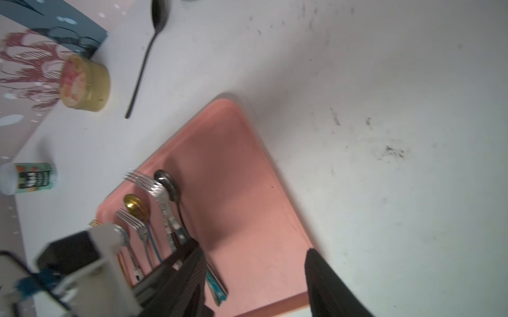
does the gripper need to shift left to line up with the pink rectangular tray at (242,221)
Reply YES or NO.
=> YES
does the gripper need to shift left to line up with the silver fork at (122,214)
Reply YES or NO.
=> YES
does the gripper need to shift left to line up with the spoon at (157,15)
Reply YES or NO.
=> YES
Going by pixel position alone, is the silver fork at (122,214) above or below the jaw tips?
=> above
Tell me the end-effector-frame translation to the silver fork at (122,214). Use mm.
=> left by 231 millimetres; down by 134 millimetres; forward by 171 millimetres
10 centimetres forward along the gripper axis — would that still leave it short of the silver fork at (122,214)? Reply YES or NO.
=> YES
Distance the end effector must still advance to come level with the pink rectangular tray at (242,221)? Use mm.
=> 122 millimetres
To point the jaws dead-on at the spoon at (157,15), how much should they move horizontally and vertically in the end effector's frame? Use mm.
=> left by 167 millimetres; up by 153 millimetres
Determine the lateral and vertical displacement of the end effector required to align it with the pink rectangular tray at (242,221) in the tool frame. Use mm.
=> left by 18 millimetres; down by 99 millimetres
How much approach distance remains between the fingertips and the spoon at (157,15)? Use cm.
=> 30.5 centimetres
